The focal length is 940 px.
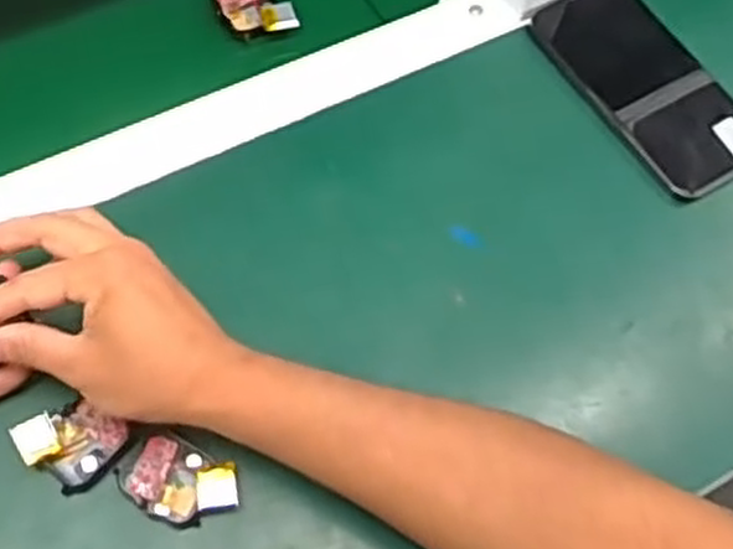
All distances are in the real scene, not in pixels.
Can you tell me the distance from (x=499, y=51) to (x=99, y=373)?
1.061ft

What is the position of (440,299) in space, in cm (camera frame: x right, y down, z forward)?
(4.1, 1.4, 52.5)

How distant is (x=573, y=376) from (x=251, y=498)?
18.4 centimetres

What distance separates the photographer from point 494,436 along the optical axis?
425mm

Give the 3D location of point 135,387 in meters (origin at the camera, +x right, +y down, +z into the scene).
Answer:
(-0.103, 0.051, 0.418)

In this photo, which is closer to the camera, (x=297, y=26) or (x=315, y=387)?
(x=315, y=387)

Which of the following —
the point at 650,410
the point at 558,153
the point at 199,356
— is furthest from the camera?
the point at 558,153

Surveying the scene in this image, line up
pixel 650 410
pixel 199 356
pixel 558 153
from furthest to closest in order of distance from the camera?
pixel 558 153 → pixel 650 410 → pixel 199 356

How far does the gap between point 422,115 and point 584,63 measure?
137mm

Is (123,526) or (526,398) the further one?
(526,398)

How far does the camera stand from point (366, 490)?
42.5 cm

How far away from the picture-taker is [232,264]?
0.52m

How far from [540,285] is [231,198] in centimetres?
18.1

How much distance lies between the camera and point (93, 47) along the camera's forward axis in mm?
588

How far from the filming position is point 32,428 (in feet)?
1.48

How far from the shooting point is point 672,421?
1.655 feet

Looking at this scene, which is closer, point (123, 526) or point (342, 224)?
point (123, 526)

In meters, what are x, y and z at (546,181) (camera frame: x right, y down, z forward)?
(0.105, -0.055, 0.556)

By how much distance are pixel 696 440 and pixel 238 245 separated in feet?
0.87

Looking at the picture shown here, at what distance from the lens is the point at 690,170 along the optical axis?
564mm

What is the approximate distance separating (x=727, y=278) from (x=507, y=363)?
14.1 cm

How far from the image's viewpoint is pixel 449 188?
55.1 centimetres

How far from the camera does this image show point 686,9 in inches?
23.97
